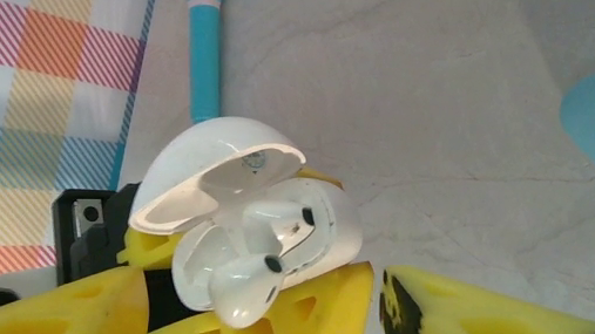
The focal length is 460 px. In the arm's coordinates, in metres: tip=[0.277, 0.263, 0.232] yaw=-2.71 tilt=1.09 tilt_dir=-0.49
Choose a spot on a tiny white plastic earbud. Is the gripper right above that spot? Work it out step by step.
Tiny white plastic earbud: pixel (245, 285)
Where the gripper would land: (262, 290)
Error right in the image ≈ 0.000 m
Error up in the image ≈ 0.001 m
Image right, in the arm's axes = (cos(yaw), sin(yaw)) = (cos(-2.71), sin(-2.71)) = (-0.908, -0.418)
Image up, in the arm's axes = (-sin(yaw), cos(yaw)) = (0.418, -0.908)
Move = error right × image right + error up × image up = 0.000 × (-0.908, -0.418) + 0.001 × (0.418, -0.908) = (0.000, -0.001) m
Goal = tip + move = (0.277, 0.263) + (0.000, -0.001) = (0.277, 0.262) m
Distance to move = √(0.000² + (-0.001)²) = 0.001 m
Lined up (within 0.02 m)? 0.001 < 0.02, so yes
